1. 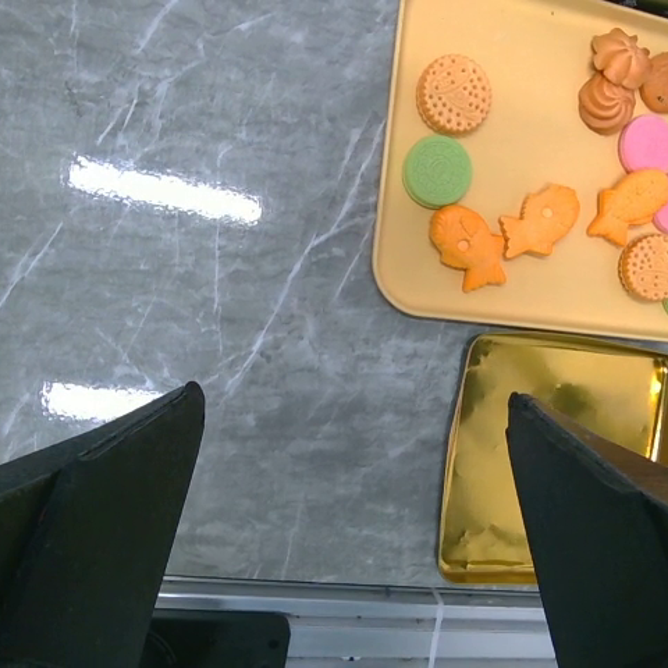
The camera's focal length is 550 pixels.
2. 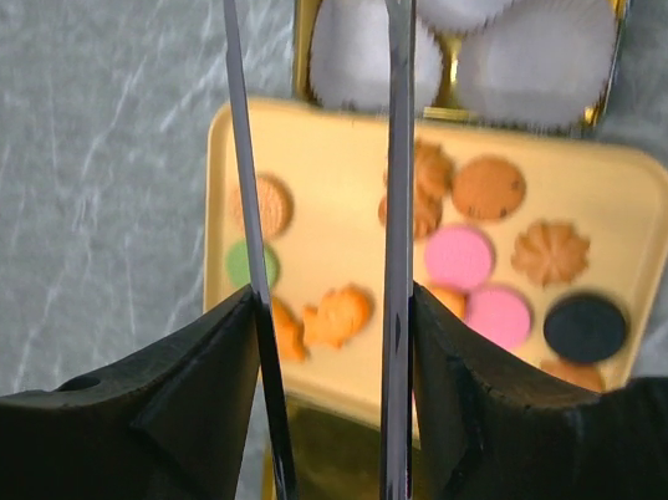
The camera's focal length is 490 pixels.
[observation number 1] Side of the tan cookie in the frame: right.
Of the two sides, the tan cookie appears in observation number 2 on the right.
